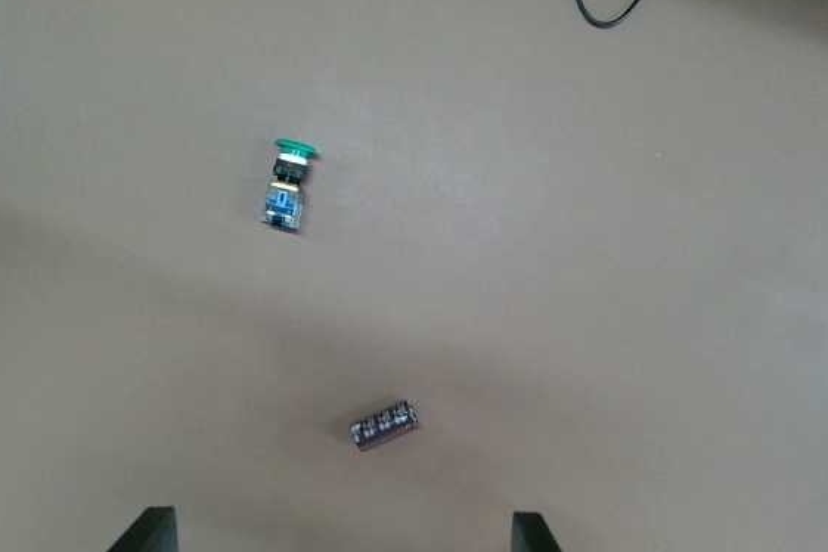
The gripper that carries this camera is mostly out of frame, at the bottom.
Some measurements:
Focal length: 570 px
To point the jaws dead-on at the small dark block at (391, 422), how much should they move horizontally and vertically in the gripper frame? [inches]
0.7in to the right, 3.4in down
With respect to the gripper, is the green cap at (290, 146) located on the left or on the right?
left
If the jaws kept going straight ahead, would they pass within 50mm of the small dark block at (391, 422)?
no
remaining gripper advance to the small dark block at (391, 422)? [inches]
15.1in
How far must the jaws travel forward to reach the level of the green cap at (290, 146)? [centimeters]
37.4cm
